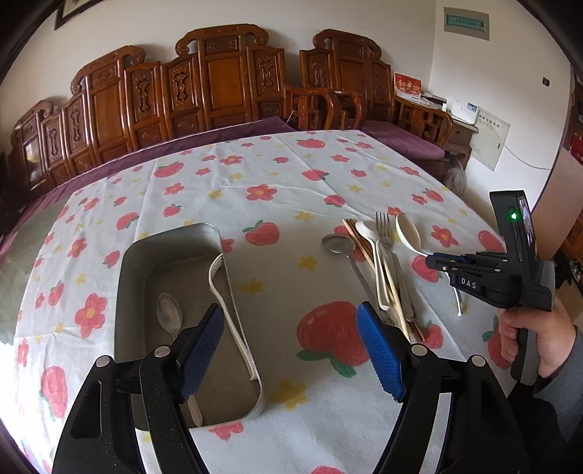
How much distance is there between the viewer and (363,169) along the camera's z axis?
0.468 m

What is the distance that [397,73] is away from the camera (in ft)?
3.736

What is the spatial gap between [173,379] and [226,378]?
0.448 ft

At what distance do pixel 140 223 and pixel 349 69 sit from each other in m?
1.477

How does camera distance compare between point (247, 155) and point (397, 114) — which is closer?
point (247, 155)

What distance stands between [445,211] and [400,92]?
1.465 m

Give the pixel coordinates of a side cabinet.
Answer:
[455, 123]

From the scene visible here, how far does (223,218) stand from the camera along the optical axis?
0.332 m

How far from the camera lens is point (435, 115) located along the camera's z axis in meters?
0.973

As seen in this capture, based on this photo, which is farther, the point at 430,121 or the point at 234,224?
the point at 430,121

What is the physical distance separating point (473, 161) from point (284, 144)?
1674 millimetres

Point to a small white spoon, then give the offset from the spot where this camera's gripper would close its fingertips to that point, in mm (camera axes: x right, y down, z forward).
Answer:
(368, 233), offset (105, -55, 161)

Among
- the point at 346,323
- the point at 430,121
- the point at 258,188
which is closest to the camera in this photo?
the point at 346,323

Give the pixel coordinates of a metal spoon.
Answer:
[169, 315]

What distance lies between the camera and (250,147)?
1.784 ft

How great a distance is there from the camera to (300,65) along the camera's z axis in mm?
1003

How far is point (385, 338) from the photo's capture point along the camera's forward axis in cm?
8.4

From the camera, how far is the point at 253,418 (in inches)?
5.97

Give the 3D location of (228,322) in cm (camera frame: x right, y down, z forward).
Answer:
(-6.3, 7.5, 21.1)

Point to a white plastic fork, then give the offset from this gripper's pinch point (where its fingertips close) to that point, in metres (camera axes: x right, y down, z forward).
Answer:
(233, 329), offset (-0.056, 0.044, 0.074)

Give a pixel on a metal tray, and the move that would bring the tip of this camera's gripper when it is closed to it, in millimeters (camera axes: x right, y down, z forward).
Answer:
(171, 240), offset (-143, -44, 109)

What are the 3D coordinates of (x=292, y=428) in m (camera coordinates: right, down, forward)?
(0.001, 0.155, 0.147)
